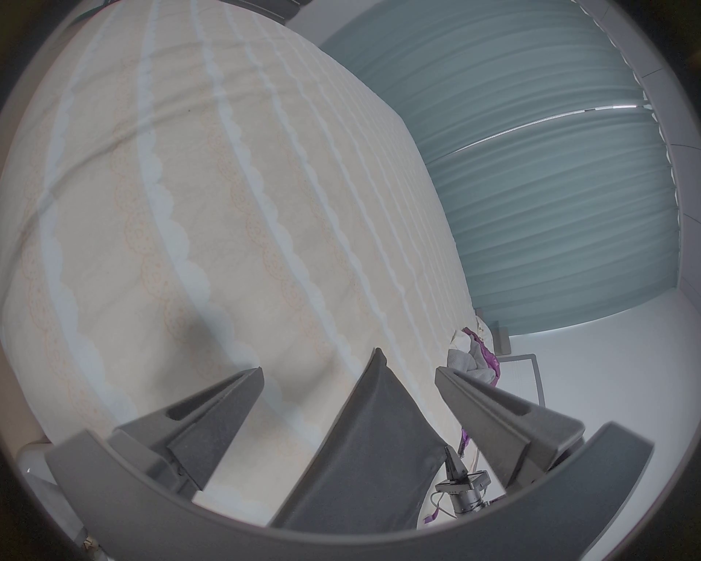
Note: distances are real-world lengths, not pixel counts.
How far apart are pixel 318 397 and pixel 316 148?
0.28 meters

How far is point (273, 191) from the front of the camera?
152mm

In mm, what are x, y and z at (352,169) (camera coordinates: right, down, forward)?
(4, -172, 267)

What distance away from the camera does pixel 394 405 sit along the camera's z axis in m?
0.20

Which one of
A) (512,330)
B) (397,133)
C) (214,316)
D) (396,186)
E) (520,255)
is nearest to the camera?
(214,316)

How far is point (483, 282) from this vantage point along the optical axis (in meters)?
1.42

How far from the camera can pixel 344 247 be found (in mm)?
213

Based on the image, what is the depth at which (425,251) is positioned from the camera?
1.521 feet

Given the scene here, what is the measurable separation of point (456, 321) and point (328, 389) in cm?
61.7

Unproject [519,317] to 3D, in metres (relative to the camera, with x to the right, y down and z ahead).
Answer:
(1.555, 0.336, 1.352)

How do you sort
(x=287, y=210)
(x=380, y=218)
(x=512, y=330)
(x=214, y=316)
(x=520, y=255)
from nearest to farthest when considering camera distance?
(x=214, y=316)
(x=287, y=210)
(x=380, y=218)
(x=520, y=255)
(x=512, y=330)

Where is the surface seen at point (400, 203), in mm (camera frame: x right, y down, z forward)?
(113, -175, 400)

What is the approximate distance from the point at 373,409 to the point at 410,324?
165mm

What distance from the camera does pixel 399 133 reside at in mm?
714

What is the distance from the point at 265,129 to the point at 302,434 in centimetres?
28.6

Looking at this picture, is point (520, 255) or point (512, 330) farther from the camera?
point (512, 330)

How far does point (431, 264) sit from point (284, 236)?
1.421 ft

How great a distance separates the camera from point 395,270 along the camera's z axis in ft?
0.98

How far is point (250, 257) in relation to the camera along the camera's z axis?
0.418 feet

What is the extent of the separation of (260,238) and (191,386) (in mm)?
112

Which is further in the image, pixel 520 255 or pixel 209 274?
pixel 520 255

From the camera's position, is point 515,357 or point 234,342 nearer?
point 234,342

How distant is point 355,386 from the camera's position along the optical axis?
178mm
